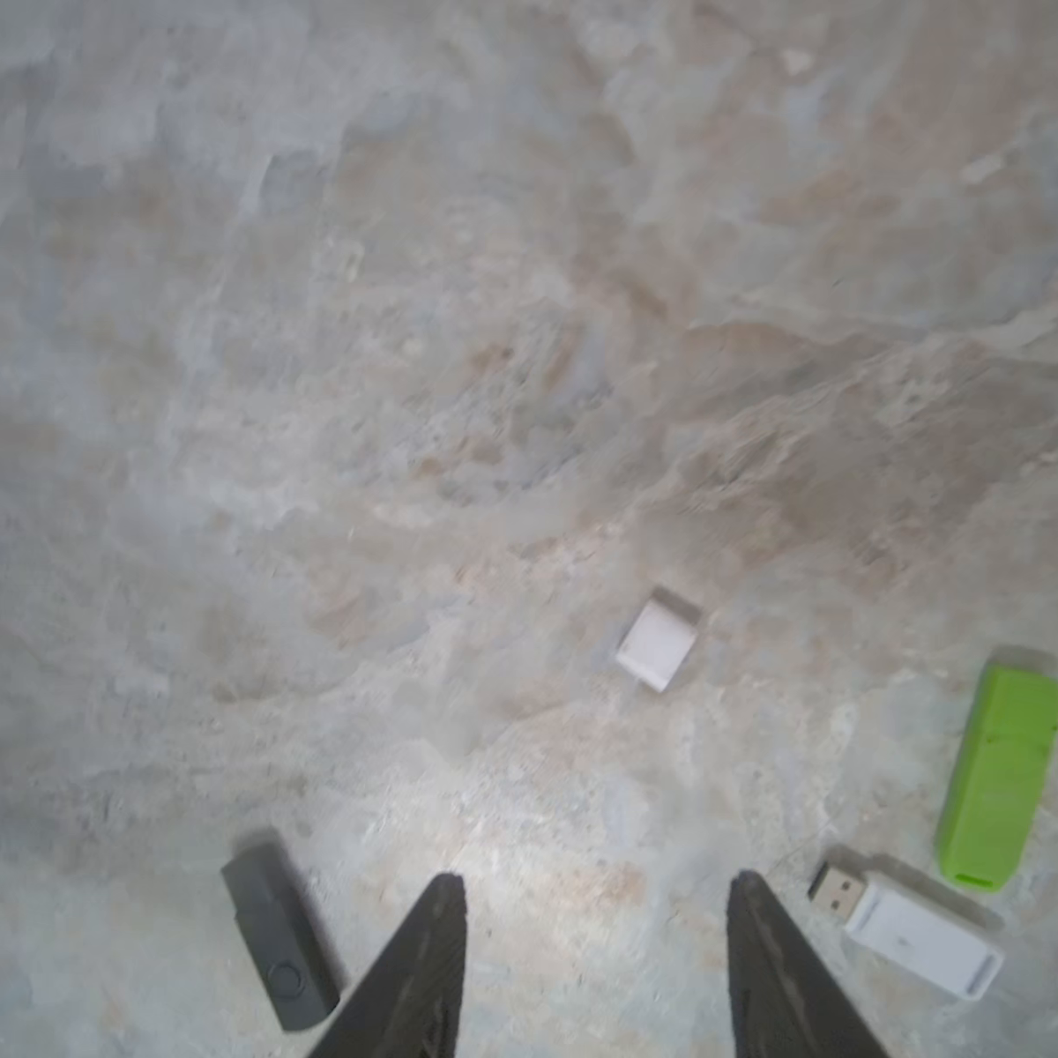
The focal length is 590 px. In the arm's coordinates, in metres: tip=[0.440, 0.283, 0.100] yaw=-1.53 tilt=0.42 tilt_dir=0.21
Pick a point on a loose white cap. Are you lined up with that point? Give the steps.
Loose white cap: pixel (658, 647)
Where the gripper would land: (619, 728)
Offset right in the picture ~ 0.011 m
Offset up in the picture ~ 0.023 m
Picture right, in the arm's axes = (cos(yaw), sin(yaw)) = (cos(-1.53), sin(-1.53)) = (0.041, -0.999)
Picture up, in the arm's axes = (-sin(yaw), cos(yaw)) = (0.999, 0.041)
Move = offset right * picture right + offset up * picture up = 0.011 * (0.041, -0.999) + 0.023 * (0.999, 0.041) = (0.023, -0.010) m
Goal = tip + move = (0.440, 0.283) + (0.023, -0.010) = (0.463, 0.273) m
Distance to move = sqrt(0.023**2 + (-0.010)**2) = 0.025 m
Lined up (within 0.02 m)? 0.025 >= 0.02, so no
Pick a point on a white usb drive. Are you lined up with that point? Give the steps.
White usb drive: pixel (910, 933)
Where the gripper would land: (619, 728)
Offset right in the picture ~ 0.086 m
Offset up in the picture ~ -0.054 m
Picture right, in the arm's axes = (cos(yaw), sin(yaw)) = (cos(-1.53), sin(-1.53)) = (0.041, -0.999)
Picture up, in the arm's axes = (-sin(yaw), cos(yaw)) = (0.999, 0.041)
Move = offset right * picture right + offset up * picture up = 0.086 * (0.041, -0.999) + (-0.054) * (0.999, 0.041) = (-0.050, -0.088) m
Goal = tip + move = (0.440, 0.283) + (-0.050, -0.088) = (0.390, 0.195) m
Distance to move = sqrt((-0.050)**2 + (-0.088)**2) = 0.101 m
Lined up (within 0.02 m)? 0.101 >= 0.02, so no
